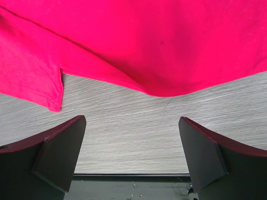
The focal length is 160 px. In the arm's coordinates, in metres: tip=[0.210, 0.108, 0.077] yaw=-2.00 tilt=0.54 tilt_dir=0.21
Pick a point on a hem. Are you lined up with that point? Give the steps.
Hem: at (162, 94)
Going straight down, the gripper lands at: (148, 94)
Offset right in the picture ~ 0.017 m
Offset up in the picture ~ 0.001 m
Picture right, in the arm's axes = (cos(yaw), sin(yaw)) = (cos(-2.00), sin(-2.00)) = (-0.416, -0.909)
Picture up, in the arm's axes = (-sin(yaw), cos(yaw)) = (0.909, -0.416)
Move = offset right * picture right + offset up * picture up = 0.017 * (-0.416, -0.909) + 0.001 * (0.909, -0.416) = (-0.006, -0.016) m
Target = tip + move = (0.210, 0.108) + (-0.006, -0.016) = (0.204, 0.092) m
Distance to move = sqrt((-0.006)**2 + (-0.016)**2) = 0.017 m
Lined up (within 0.02 m)? 0.017 < 0.02, so yes
